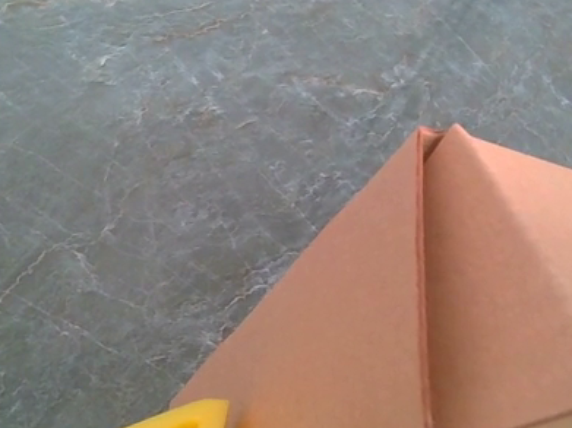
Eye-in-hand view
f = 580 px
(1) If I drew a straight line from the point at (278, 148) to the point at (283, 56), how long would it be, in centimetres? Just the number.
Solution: 5.6
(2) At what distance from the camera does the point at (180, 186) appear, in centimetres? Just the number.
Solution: 19.1
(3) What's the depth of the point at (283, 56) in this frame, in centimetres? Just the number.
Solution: 25.5
